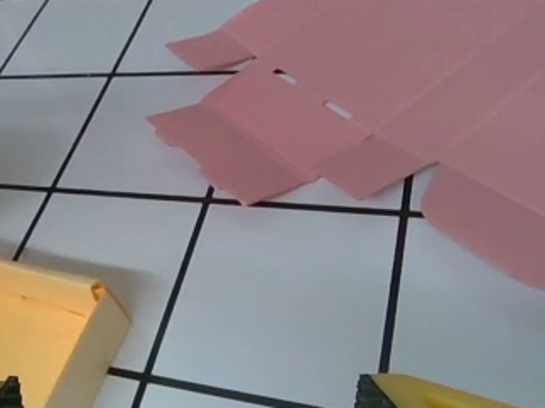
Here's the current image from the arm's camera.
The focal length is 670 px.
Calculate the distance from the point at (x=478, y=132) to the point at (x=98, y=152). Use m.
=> Close to 0.211 m.
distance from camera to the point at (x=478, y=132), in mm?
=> Around 340 mm.
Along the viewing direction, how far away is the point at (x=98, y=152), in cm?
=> Approximately 39.3 cm.
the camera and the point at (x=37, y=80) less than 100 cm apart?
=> Yes
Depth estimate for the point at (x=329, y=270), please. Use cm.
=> I'd say 31.3 cm.
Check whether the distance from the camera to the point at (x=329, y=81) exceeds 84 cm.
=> No
